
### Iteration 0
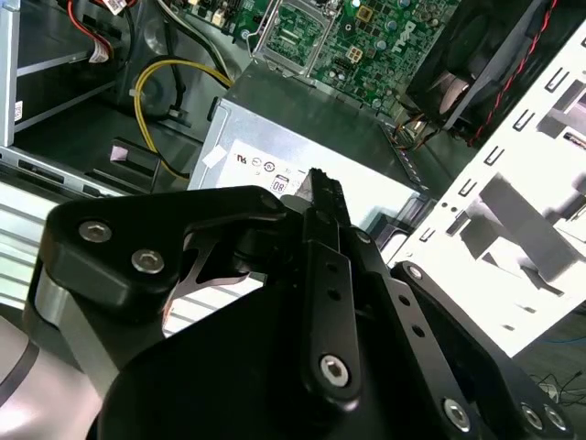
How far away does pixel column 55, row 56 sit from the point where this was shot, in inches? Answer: 9.3 in
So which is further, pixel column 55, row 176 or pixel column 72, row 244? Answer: pixel column 55, row 176
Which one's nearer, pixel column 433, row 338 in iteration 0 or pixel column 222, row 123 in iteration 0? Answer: pixel column 433, row 338 in iteration 0
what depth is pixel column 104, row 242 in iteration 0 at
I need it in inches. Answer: 2.9 in

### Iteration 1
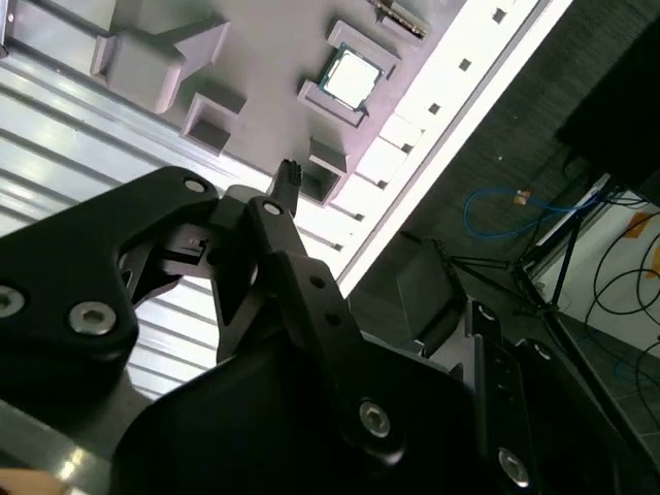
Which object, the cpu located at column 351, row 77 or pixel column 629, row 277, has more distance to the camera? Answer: pixel column 629, row 277
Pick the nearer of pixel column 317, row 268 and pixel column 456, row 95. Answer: pixel column 317, row 268
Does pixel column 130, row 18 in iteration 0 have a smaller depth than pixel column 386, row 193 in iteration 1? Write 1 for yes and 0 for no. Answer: 1

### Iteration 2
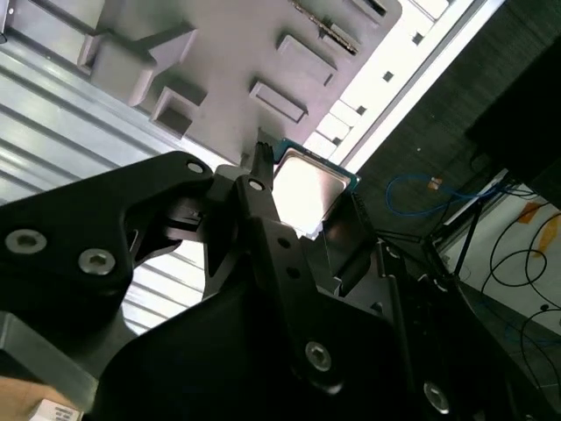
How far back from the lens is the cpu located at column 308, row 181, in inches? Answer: 5.7 in
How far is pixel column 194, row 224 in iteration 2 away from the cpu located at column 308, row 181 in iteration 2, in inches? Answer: 2.2 in
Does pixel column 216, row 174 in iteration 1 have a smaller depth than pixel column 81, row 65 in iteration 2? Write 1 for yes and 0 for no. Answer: 0
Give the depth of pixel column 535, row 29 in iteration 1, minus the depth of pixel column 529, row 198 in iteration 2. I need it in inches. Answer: -36.2 in
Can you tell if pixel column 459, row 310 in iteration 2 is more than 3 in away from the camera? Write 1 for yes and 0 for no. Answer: 1
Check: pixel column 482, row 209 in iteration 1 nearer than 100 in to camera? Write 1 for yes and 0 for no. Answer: 1
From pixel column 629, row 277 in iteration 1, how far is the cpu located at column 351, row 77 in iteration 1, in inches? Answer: 57.4 in
